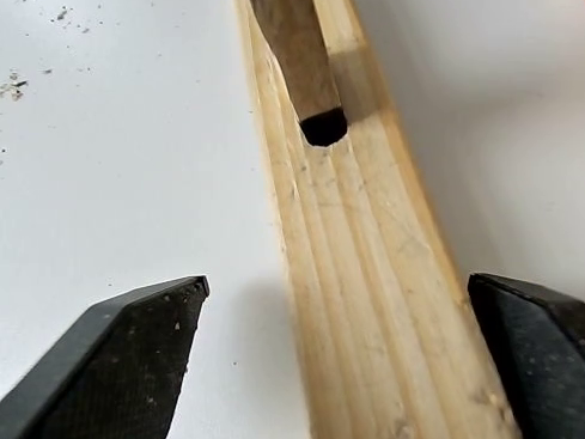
* **range to the point at (323, 110):** 3.6 inches.
* **farther one between the point at (345, 113) and the point at (62, 162):** The point at (62, 162).
* **farther target (the point at (244, 183), the point at (273, 41)):** The point at (244, 183).
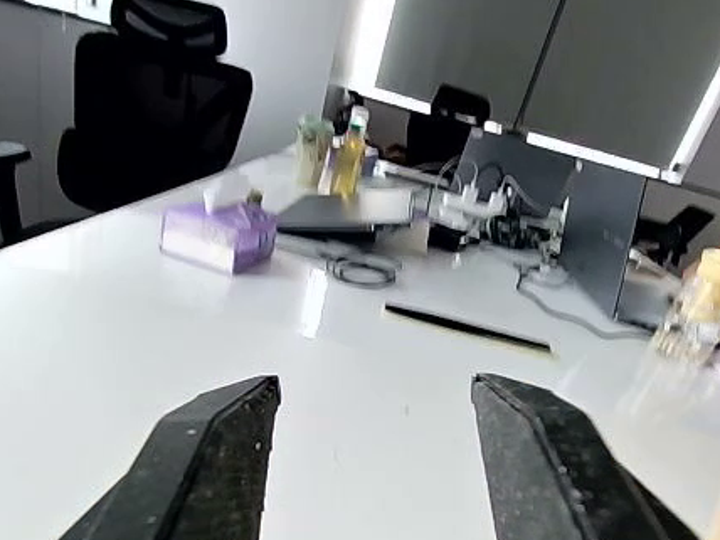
* **range to the point at (596, 211):** 36.9 inches.
* **farther one between the point at (508, 227) and the point at (239, 259):** The point at (508, 227).
* **farther target (the point at (239, 510), the point at (714, 332)):** The point at (714, 332).
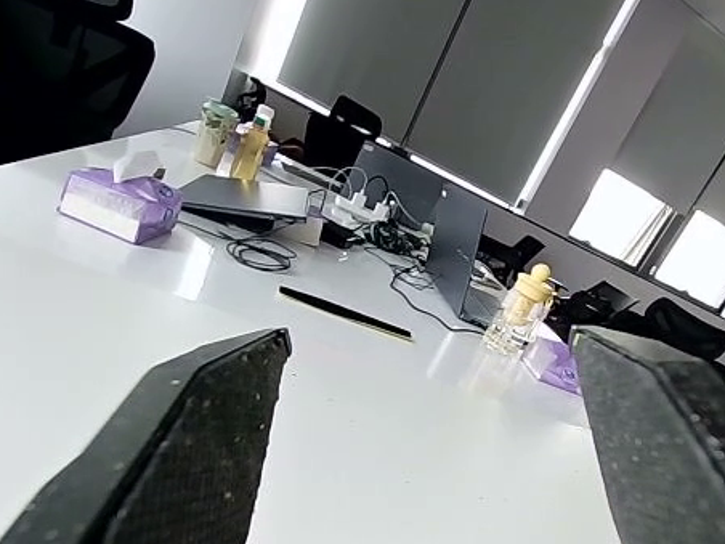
* **range to the point at (132, 170):** 26.6 inches.
* **farther one between the point at (567, 437) and the point at (347, 503):** The point at (567, 437).
* **farther target (the point at (530, 377), the point at (226, 353)):** The point at (530, 377).
